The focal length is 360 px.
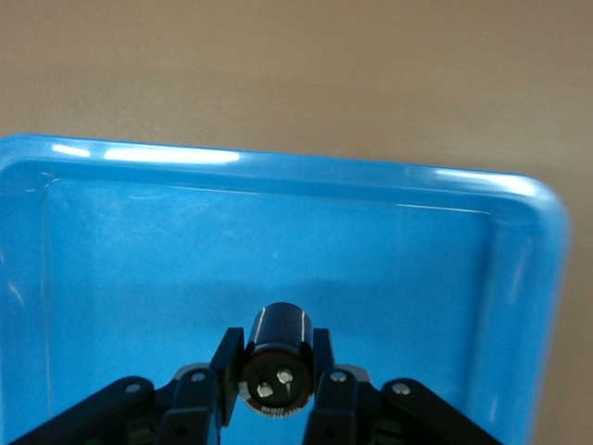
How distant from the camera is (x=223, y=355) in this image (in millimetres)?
135

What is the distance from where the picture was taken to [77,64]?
0.207 m

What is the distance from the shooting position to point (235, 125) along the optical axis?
216mm

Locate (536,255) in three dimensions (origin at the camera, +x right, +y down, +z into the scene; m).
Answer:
(0.138, 0.017, 0.207)

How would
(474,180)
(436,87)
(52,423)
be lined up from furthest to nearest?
(436,87)
(474,180)
(52,423)

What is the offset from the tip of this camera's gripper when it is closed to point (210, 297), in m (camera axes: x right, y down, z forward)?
(-0.047, -0.017, 0.067)

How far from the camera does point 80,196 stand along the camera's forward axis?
21.7 cm

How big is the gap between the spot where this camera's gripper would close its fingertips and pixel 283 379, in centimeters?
3.3

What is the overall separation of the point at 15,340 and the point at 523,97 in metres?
0.341

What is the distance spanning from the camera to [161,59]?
8.20 inches

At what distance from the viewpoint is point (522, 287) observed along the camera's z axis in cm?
21.6

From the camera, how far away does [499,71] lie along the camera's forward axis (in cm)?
21.6

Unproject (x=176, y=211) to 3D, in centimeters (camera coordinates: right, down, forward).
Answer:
(-7.6, -0.9, 22.2)

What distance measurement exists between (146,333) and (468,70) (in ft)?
0.854

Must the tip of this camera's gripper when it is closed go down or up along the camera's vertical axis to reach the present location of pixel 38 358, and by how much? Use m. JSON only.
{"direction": "down", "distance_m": 0.022}

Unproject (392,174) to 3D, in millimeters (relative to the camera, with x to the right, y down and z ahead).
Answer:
(50, -28, 195)

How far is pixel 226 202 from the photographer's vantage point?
0.222 metres

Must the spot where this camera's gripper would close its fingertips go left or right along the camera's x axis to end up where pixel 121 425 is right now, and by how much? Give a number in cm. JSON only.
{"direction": "left", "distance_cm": 4.0}

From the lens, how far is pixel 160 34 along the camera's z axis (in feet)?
0.676

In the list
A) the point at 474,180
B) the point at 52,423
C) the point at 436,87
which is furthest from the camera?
the point at 436,87

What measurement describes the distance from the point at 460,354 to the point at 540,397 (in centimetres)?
7.1

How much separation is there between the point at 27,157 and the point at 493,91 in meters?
0.268

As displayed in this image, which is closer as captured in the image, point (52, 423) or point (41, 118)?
point (52, 423)

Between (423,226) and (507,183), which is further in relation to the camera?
(423,226)

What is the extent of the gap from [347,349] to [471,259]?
100 mm

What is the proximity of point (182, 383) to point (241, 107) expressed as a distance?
15.7 cm

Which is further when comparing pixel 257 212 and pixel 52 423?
pixel 257 212
